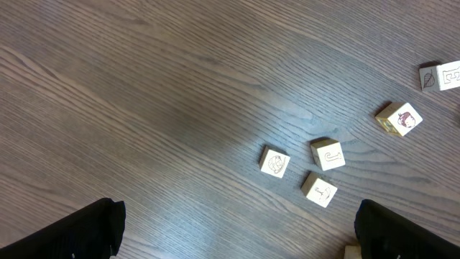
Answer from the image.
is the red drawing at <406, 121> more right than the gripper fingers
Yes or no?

Yes

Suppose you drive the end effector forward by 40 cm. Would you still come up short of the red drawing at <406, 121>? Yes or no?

No

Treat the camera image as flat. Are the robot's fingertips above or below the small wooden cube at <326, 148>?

Below

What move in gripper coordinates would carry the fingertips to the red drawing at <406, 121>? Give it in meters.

Right 0.212 m, then down 0.041 m, then forward 0.186 m

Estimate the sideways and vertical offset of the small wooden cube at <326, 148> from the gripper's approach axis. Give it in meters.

Right 0.119 m, then down 0.076 m

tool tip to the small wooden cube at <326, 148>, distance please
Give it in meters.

~0.228 m

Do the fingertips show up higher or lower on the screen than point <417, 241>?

Higher

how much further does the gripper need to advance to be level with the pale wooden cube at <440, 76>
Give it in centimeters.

~20.1 cm

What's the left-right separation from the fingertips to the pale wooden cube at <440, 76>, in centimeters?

Right 24.6 cm

